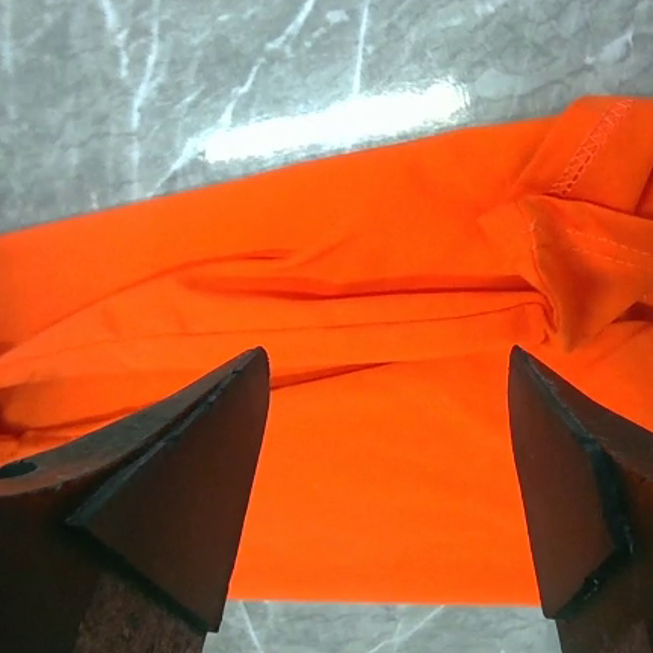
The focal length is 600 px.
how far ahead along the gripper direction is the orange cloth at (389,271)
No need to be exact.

~81 millimeters.

